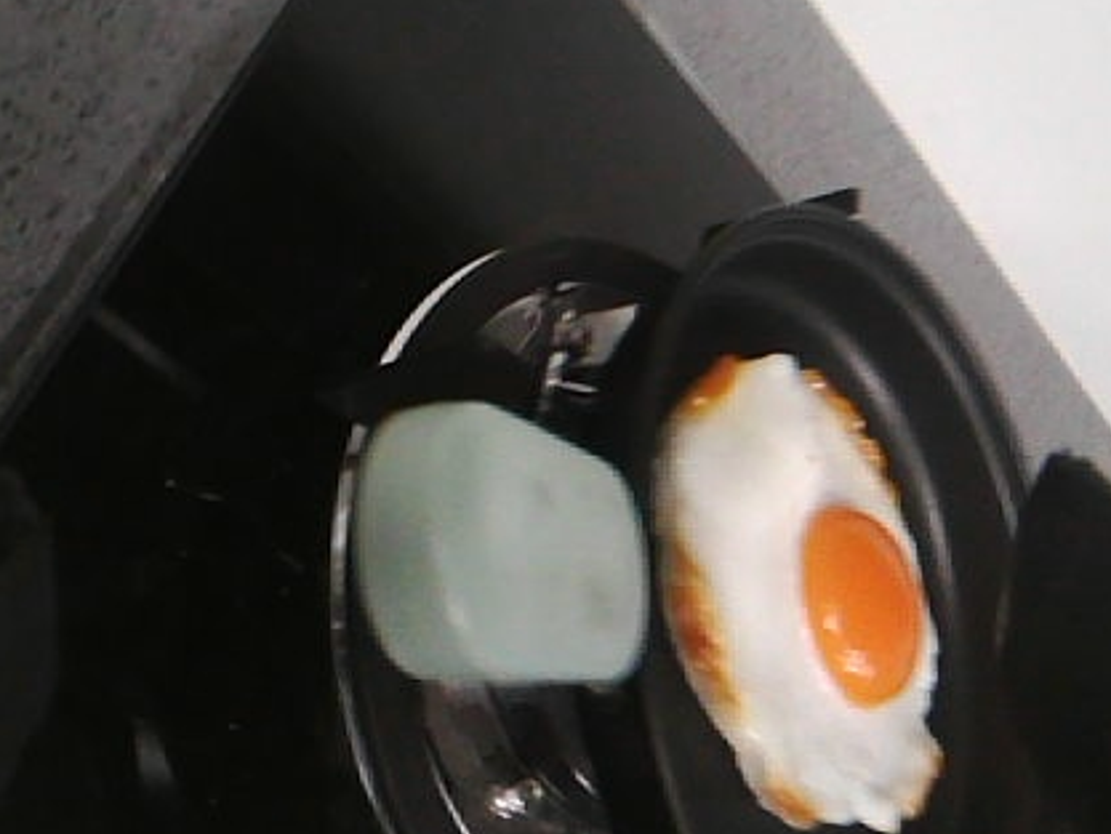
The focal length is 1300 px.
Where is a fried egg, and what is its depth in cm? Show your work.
Pixel: (797, 616)
Opposite edges: (735, 358), (848, 821)
Size in pixels = sqrt((848 - 735)**2 + (821 - 358)**2) = 477 px
True size ~ 9.6 cm
Depth = focal length * true size / size in pixels = 1300 * 9.6 / 477 = 26.2 cm
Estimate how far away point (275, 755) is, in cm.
25.3
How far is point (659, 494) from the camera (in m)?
0.249
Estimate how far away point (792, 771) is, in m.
0.254
